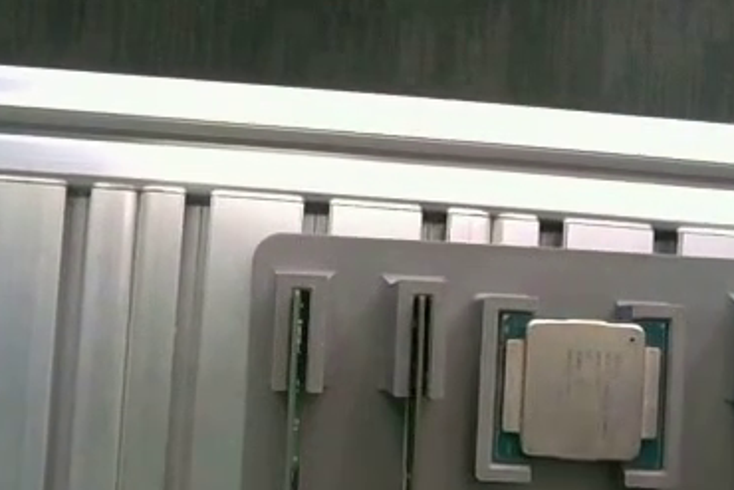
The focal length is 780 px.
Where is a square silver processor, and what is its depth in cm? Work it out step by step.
Location: (586, 366)
Endpoints: (581, 459), (586, 321)
Span in the image = sqrt((586 - 581)**2 + (459 - 321)**2) = 138 px
Actual span ~ 4.3 cm
Distance = focal length * actual span / span in the image = 780 * 4.3 / 138 = 24.3 cm
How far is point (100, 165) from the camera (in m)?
0.26
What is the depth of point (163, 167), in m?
0.26
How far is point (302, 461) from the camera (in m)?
0.25
